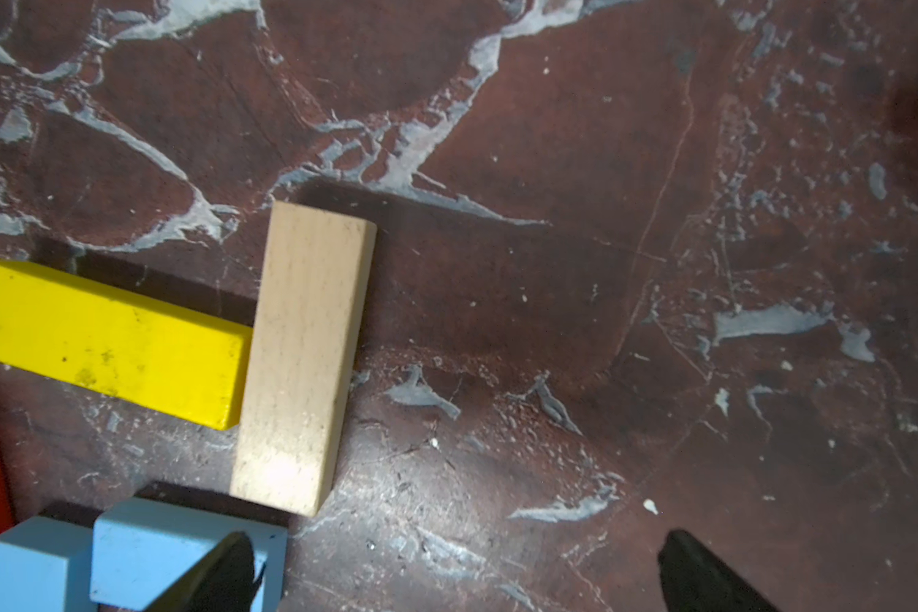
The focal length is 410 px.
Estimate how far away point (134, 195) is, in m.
0.14
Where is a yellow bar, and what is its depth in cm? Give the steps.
Position in the image: (94, 335)
Endpoints: (95, 390), (125, 291)
Span in the image = √((125 − 95)² + (390 − 291)²) = 103 px
True span ≈ 3.2 cm
Distance = focal length × true span ÷ span in the image = 410 × 3.2 ÷ 103 = 12.7 cm
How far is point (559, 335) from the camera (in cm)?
13.6
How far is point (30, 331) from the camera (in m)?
0.13
